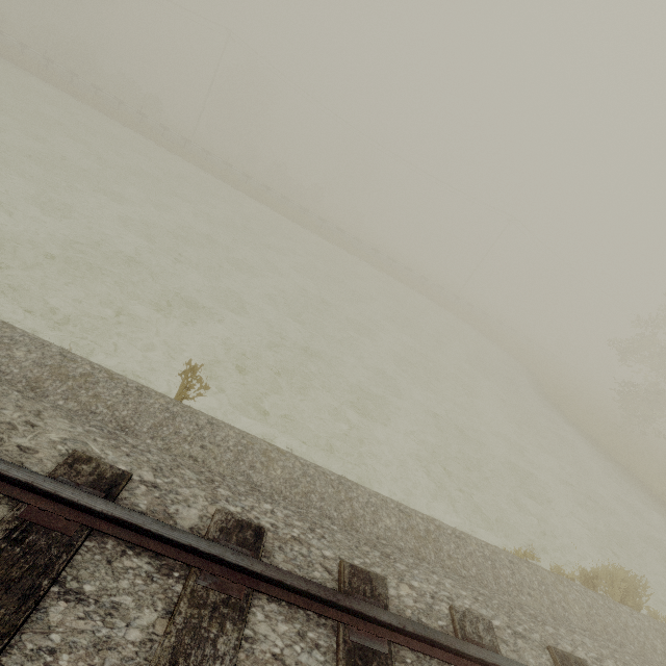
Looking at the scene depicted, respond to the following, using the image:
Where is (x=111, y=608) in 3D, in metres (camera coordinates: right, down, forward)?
(-1.56, 1.94, 2.35)

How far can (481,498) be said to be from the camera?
807 centimetres

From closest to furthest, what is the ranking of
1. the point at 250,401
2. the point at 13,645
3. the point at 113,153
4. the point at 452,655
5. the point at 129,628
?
1. the point at 13,645
2. the point at 129,628
3. the point at 452,655
4. the point at 250,401
5. the point at 113,153

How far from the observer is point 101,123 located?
77.6 feet

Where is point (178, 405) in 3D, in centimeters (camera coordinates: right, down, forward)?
(-207, 97, 445)

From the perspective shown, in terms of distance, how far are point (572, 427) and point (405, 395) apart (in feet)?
39.8

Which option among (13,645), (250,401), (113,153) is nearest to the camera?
(13,645)

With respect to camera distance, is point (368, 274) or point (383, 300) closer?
point (383, 300)

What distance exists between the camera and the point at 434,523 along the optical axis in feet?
16.3

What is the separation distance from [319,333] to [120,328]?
6.45 meters

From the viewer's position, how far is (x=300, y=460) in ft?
15.5

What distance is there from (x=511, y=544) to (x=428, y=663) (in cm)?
520

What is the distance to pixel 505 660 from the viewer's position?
3.27m

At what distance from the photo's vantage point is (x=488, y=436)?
37.4ft

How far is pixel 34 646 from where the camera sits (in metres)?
2.03

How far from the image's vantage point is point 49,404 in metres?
3.47

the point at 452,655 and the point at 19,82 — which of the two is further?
the point at 19,82

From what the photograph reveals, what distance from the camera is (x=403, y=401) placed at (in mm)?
10602

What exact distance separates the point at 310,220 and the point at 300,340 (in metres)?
24.7

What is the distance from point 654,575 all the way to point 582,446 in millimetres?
7164

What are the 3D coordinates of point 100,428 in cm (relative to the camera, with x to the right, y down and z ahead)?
(-245, 100, 351)

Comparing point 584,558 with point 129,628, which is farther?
point 584,558

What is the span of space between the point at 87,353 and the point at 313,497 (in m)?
4.75
